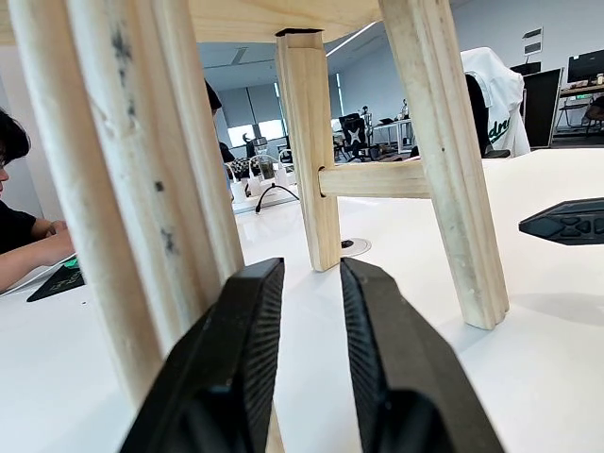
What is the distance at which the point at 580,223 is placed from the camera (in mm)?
188

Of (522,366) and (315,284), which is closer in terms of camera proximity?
(522,366)

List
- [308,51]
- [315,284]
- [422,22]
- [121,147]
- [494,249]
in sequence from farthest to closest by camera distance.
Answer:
1. [315,284]
2. [308,51]
3. [494,249]
4. [422,22]
5. [121,147]

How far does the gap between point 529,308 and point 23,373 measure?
0.446m

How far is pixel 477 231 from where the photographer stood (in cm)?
17.8

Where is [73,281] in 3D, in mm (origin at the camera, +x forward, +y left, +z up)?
(506, 415, -61)

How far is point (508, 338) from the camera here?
0.191 metres

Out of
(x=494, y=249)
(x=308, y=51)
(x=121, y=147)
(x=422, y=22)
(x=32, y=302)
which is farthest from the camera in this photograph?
(x=32, y=302)

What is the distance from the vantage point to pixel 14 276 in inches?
22.14

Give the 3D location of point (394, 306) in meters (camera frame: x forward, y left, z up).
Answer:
(0.067, -0.020, -0.014)

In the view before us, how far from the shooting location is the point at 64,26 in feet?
0.223

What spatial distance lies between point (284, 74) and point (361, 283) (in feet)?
0.779

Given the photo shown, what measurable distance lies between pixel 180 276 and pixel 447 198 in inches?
6.25

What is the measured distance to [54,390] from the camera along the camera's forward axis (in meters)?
0.236

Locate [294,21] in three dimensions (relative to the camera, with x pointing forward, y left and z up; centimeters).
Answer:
(19.6, 0.9, 15.4)

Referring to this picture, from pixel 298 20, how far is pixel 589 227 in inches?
9.38

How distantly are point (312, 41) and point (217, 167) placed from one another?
0.220m

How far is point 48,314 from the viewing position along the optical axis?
15.26 inches

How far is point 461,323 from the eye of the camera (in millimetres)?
213

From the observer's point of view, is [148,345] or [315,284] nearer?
[148,345]

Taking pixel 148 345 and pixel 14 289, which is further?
pixel 14 289

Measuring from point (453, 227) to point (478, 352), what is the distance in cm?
8.3

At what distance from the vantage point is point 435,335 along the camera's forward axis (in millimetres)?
62
